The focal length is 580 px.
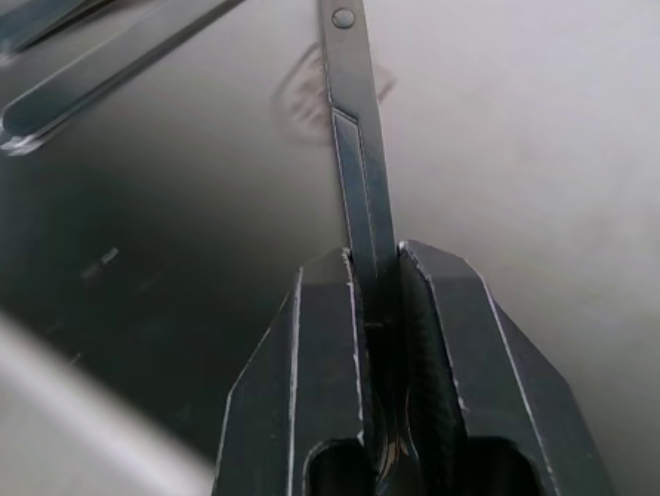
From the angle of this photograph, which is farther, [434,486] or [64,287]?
[64,287]

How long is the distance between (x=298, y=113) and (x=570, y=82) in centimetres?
6.4

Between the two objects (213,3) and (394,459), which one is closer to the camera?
(394,459)

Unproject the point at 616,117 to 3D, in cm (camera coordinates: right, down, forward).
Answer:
(6.3, -2.9, 12.8)

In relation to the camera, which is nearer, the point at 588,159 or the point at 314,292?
the point at 314,292

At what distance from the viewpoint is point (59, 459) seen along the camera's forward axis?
0.09 metres

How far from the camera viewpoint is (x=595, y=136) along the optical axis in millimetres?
126

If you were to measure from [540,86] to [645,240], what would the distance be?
42 millimetres

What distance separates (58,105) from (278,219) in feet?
0.19

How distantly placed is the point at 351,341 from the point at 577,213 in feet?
0.23

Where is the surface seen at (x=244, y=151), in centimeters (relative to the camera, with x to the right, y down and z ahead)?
(-1.7, -2.0, 11.8)

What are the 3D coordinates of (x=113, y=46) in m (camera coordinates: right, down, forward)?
(-0.050, -0.047, 0.131)

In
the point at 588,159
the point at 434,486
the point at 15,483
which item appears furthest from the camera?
the point at 588,159

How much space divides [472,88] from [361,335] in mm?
83

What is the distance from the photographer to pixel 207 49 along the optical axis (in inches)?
5.13

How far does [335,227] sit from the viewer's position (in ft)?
0.36

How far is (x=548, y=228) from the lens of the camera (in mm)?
117

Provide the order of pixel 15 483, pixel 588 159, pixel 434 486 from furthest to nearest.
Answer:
pixel 588 159 > pixel 15 483 > pixel 434 486

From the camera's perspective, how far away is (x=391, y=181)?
0.12 m

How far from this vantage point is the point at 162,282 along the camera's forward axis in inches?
4.15

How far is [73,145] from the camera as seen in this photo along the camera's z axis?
4.72 inches

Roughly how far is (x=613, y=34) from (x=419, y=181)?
0.215ft

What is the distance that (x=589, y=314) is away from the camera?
4.35 inches
